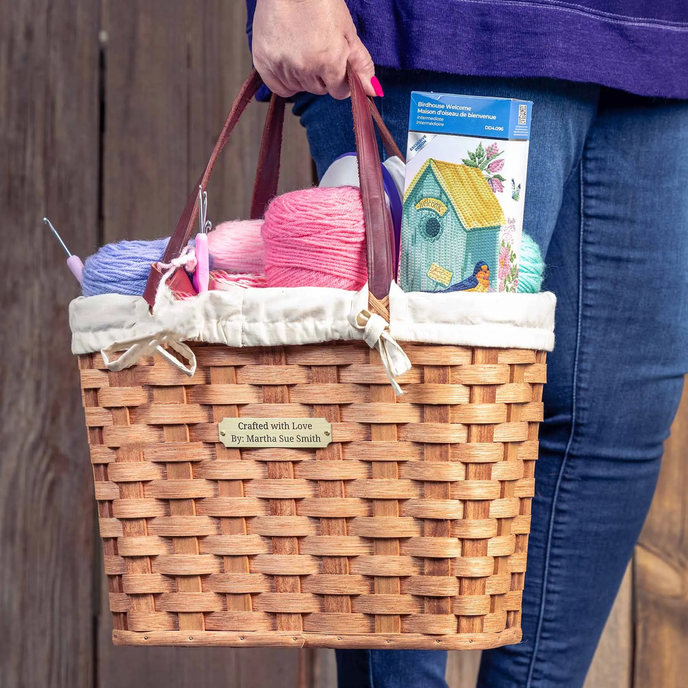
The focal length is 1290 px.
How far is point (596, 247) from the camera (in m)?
1.080
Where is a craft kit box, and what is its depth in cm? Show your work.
Pixel: (464, 192)
Opposite edges: (455, 290), (473, 96)
Size in pixels = sqrt((473 - 455)^2 + (290 - 96)^2) = 195 px
True size: about 14.1 cm
Distance = focal length * true size / size in pixels = 1290 * 14.1 / 195 = 93.3 cm
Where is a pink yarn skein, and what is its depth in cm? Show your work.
Pixel: (316, 239)
Opposite edges: (265, 250), (364, 229)
Size in pixels = sqrt((364 - 265)^2 + (250 - 229)^2) = 101 px
True size: about 7.4 cm
Distance = focal length * true size / size in pixels = 1290 * 7.4 / 101 = 94.5 cm
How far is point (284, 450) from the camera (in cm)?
95.7
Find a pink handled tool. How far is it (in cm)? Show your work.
Pixel: (202, 245)
Opposite edges: (200, 188), (202, 292)
Size in pixels = sqrt((202 - 200)^2 + (292 - 188)^2) = 104 px
True size: about 7.8 cm
Distance = focal length * true size / size in pixels = 1290 * 7.8 / 104 = 96.8 cm
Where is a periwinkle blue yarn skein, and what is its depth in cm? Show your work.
Pixel: (121, 268)
Opposite edges: (81, 286), (168, 240)
Size in pixels = sqrt((168 - 81)^2 + (286 - 240)^2) = 98 px
True size: about 7.5 cm
Distance = focal length * true size / size in pixels = 1290 * 7.5 / 98 = 98.7 cm
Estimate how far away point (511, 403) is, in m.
0.951
